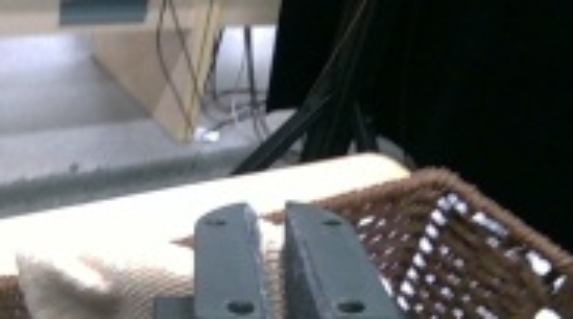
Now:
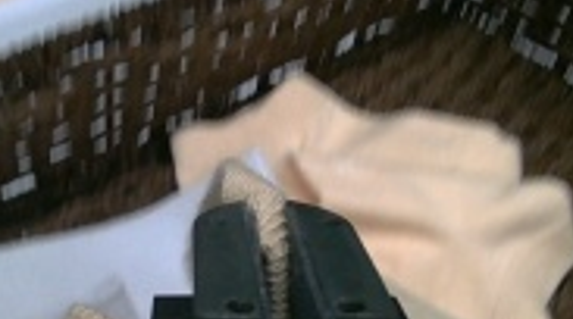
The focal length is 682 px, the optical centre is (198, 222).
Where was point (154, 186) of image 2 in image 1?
out of view
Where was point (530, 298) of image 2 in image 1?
out of view
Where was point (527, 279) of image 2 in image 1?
out of view
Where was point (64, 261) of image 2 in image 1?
out of view
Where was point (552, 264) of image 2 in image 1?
out of view
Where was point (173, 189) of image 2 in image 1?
out of view
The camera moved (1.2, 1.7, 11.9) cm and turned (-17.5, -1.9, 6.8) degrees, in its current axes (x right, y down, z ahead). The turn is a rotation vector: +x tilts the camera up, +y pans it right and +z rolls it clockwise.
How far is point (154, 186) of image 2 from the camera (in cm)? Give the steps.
Same point in image 1: out of view, so can't triangulate
Depth by eye ~ 23.8 cm
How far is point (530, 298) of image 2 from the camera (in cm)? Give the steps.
Same point in image 1: out of view, so can't triangulate
Depth by eye ~ 20.3 cm
